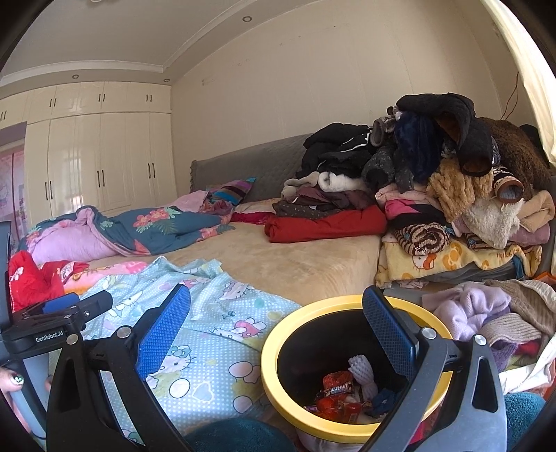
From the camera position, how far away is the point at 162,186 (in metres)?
2.848

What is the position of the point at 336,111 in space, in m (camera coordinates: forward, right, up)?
(1.513, 0.488, 0.959)

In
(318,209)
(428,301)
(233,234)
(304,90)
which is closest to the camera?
(428,301)

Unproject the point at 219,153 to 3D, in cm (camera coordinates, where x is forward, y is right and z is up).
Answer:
(233.4, -67.1, 88.0)

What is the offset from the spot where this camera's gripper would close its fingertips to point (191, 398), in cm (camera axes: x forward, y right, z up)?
(7.0, -11.4, -19.0)

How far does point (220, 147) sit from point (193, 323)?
230.2 cm

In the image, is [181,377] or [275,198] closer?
[181,377]

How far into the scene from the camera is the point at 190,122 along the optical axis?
99.77 inches

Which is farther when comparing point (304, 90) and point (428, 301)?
point (304, 90)

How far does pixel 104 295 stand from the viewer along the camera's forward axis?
0.457 ft

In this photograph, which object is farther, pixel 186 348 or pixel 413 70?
pixel 413 70

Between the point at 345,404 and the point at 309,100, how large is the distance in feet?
6.455

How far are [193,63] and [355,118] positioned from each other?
2.454 meters

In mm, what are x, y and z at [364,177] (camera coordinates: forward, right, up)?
(833, 371, 215)

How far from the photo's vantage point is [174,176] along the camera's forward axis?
301.1cm

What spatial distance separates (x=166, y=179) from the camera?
2.890m

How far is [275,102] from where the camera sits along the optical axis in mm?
1785

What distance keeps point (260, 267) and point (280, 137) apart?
5.053 ft

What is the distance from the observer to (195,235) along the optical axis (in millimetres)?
1086

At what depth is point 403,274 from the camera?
681 mm

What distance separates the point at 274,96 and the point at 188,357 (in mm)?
2099

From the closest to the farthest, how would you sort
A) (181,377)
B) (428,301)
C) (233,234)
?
(181,377) < (428,301) < (233,234)

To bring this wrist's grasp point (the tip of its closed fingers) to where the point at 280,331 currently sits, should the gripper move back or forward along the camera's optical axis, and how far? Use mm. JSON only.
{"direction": "forward", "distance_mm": 165}

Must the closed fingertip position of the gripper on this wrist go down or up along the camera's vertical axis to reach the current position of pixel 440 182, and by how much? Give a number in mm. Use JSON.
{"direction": "up", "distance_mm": 199}

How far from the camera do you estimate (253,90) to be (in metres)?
1.880

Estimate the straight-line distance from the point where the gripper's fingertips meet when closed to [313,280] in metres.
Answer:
0.413

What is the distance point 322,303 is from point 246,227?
0.979 m
